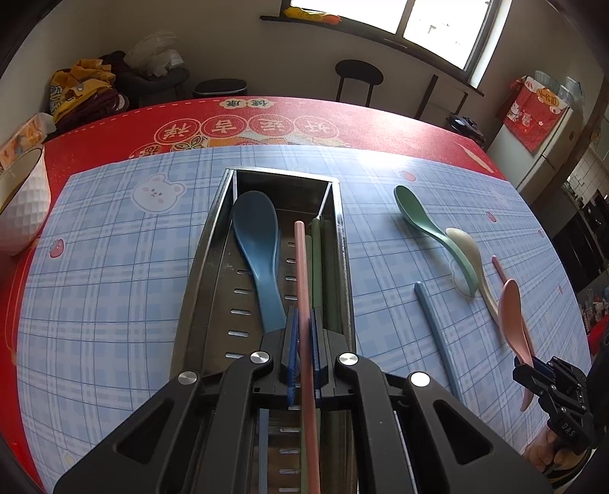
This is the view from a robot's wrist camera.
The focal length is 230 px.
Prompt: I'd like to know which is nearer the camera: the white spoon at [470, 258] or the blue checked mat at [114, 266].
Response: blue checked mat

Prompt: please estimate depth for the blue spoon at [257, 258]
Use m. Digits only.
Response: 0.169

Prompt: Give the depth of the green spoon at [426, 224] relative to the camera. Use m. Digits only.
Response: 0.230

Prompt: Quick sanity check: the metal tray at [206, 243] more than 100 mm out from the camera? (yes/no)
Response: yes

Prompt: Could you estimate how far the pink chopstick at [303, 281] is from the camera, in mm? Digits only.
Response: 134

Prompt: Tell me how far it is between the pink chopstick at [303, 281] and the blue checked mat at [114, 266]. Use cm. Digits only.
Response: 16.1

